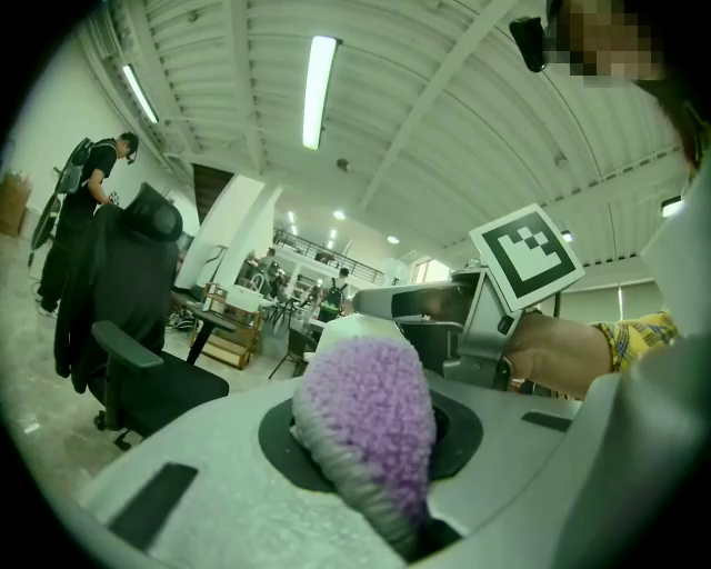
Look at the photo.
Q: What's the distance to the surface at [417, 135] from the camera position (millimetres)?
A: 1411
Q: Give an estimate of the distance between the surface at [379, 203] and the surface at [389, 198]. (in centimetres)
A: 26.3
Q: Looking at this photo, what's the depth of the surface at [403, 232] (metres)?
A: 3.131
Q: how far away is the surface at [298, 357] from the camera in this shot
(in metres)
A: 1.659
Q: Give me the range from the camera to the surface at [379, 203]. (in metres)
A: 2.788
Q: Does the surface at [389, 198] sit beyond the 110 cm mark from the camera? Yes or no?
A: yes
